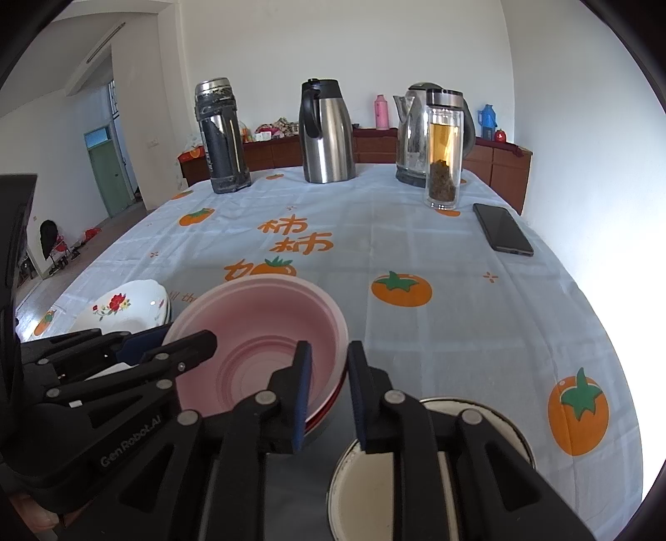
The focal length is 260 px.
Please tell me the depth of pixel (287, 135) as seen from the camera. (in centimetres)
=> About 217.3 cm
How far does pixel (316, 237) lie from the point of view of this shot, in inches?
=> About 14.0 in
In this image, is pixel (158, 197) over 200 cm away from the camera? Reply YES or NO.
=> YES
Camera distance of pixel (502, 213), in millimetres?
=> About 374 mm
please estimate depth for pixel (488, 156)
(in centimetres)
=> About 167.1 cm
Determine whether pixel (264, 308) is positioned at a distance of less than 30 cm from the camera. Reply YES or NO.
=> YES
